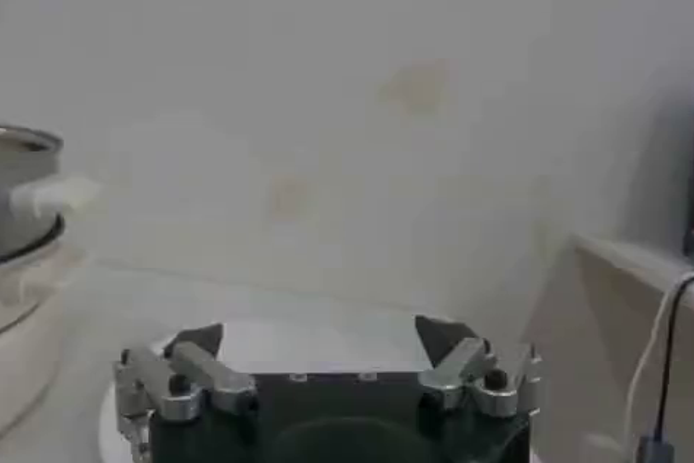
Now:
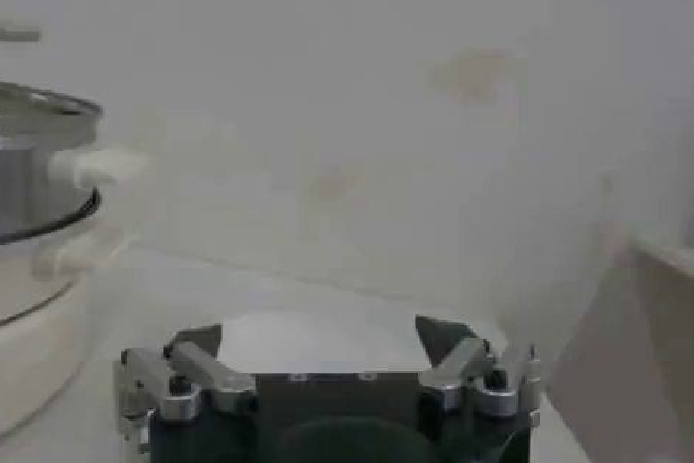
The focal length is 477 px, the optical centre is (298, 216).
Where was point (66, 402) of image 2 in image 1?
[38, 415]
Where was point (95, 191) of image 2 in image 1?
[58, 216]
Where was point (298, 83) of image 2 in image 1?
[254, 102]
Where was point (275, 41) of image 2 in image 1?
[230, 64]
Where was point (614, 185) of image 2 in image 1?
[551, 185]
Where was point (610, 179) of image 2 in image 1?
[547, 180]
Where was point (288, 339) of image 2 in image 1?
[250, 345]
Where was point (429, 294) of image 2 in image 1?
[388, 295]
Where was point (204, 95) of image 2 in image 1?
[165, 117]
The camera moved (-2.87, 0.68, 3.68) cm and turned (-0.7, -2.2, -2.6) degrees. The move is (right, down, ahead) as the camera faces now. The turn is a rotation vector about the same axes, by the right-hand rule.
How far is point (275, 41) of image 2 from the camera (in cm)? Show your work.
In image 1: (230, 64)
Lens distortion: small
With the camera's turn undone = (230, 64) rotated by (0.7, 2.2, 2.6) degrees = (255, 56)
Parallax in x = 255 - 275 = -20 px
Pixels from centre = 255 - 298 = -43 px
Depth = (focal length * move right - pixels from centre * move ahead) / parallax = (477 * (-2.87) - (-43) * 3.68) / (-20) = (-1368.99 - (-158.24)) / (-20) = -1210.75 / (-20) = 60.5 cm
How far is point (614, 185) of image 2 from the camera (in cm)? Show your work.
In image 1: (551, 185)
Lens distortion: small
With the camera's turn undone = (551, 185) rotated by (0.7, 2.2, 2.6) degrees = (576, 191)
Parallax in x = 576 - 614 = -38 px
Pixels from centre = 576 - 298 = 278 px
Depth = (focal length * move right - pixels from centre * move ahead) / parallax = (477 * (-2.87) - 278 * 3.68) / (-38) = (-1368.99 - 1023.04) / (-38) = -2392.03 / (-38) = 62.9 cm
